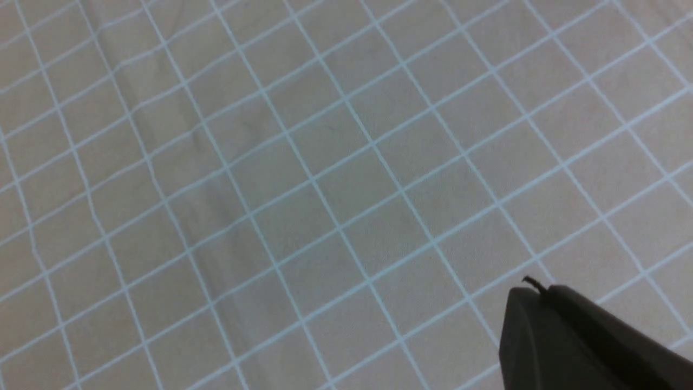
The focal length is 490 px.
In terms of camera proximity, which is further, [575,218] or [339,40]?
[339,40]

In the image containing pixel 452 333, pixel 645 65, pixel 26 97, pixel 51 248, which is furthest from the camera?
pixel 26 97

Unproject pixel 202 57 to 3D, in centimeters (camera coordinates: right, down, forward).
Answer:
(-11.1, -10.8, 36.9)

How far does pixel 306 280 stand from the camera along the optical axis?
1.027 ft

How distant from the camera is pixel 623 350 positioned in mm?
89

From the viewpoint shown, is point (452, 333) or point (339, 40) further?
point (339, 40)

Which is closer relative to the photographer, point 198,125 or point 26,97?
point 198,125

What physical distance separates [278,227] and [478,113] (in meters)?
0.154

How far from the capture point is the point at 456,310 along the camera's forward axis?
0.967 feet

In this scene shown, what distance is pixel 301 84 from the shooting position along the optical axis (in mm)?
351

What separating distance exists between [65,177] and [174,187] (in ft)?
0.283

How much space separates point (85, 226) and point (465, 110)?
276mm

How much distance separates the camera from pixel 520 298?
0.109 metres

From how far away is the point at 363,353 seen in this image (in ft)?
0.969

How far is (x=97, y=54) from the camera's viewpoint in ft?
1.257

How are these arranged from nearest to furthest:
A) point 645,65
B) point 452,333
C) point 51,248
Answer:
point 452,333 → point 645,65 → point 51,248

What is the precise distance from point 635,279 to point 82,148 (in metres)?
0.381

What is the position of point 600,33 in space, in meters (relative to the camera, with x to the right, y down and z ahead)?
(0.167, -0.112, 0.327)

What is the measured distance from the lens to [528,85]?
0.326m

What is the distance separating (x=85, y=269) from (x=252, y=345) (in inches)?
5.15

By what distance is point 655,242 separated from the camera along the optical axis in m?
0.289

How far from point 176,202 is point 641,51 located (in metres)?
0.327

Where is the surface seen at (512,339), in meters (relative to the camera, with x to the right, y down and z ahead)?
(0.036, 0.031, 0.109)
